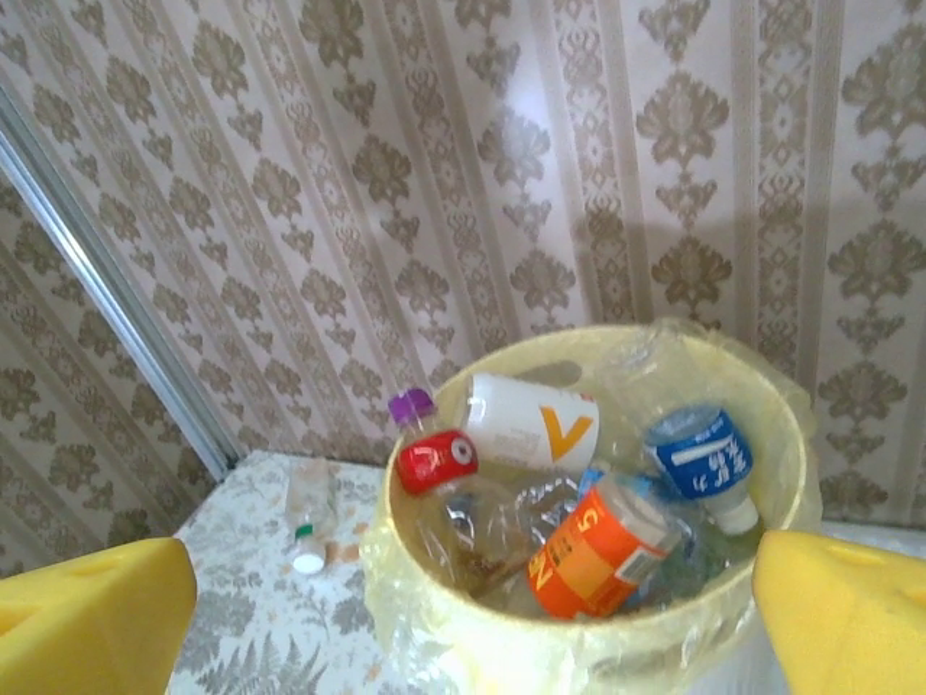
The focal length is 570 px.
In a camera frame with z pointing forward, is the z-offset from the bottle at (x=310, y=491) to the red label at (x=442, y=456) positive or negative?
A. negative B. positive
A.
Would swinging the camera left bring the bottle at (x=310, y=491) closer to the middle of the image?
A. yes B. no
A.
